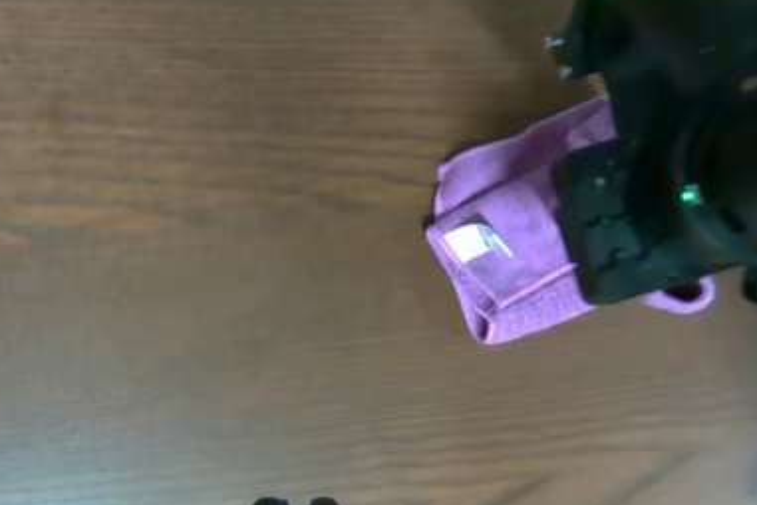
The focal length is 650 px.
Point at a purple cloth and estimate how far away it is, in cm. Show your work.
Location: (495, 241)
Opposite edges: (505, 140), (577, 316)
Size in the image = √((577 − 505)² + (316 − 140)²) = 190 px
Real size ≈ 11.8 cm
Distance = focal length × real size / size in the image = 650 × 11.8 / 190 = 40.4 cm
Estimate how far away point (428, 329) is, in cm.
39.7
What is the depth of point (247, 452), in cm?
37.0
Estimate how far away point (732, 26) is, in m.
0.169
